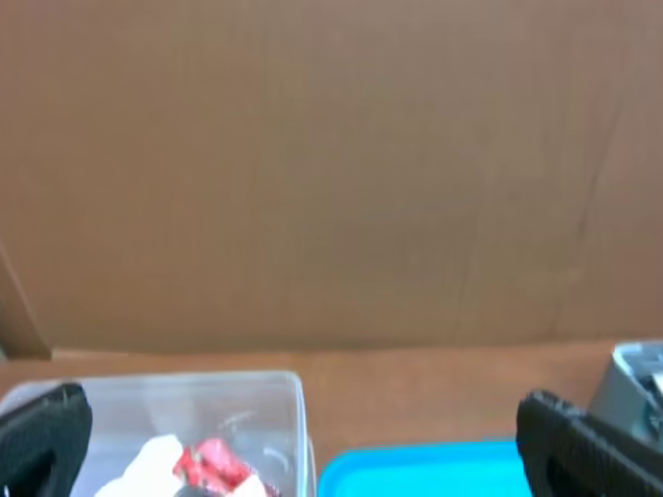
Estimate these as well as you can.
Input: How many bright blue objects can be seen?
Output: Just one
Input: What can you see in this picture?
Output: There's a clear plastic container holding red, white and dark items, a bright blue tray-like object, a grey object at the right edge, two dark gripper fingers, and a brown panel behind a brown surface.
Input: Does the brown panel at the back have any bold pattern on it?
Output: No, it looks mostly plain, with just some faint streaks or creases toward the right.
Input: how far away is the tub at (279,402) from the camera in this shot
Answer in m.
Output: 0.492
